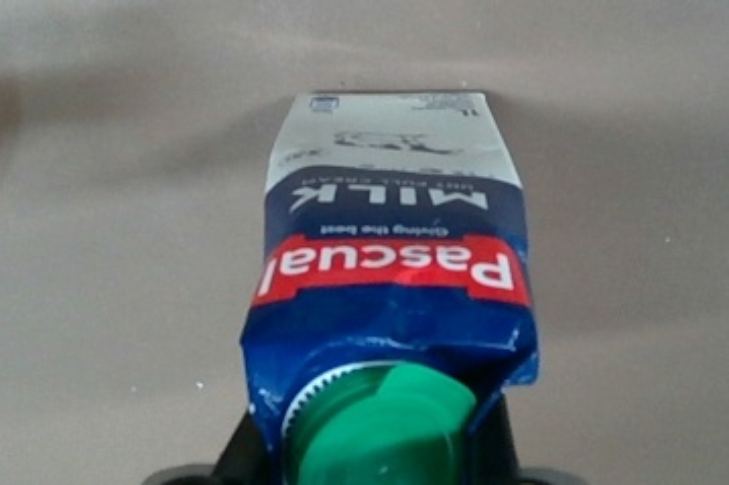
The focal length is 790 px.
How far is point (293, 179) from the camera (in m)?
0.187
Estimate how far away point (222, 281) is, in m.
0.338
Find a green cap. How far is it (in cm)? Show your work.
Pixel: (372, 443)
Endpoints: (287, 458), (459, 458)
Size in the image = 459 - 287 = 172 px
Physical size: about 2.8 cm
Depth = focal length * physical size / size in the image = 790 * 2.8 / 172 = 12.9 cm
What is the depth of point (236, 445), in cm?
13.6
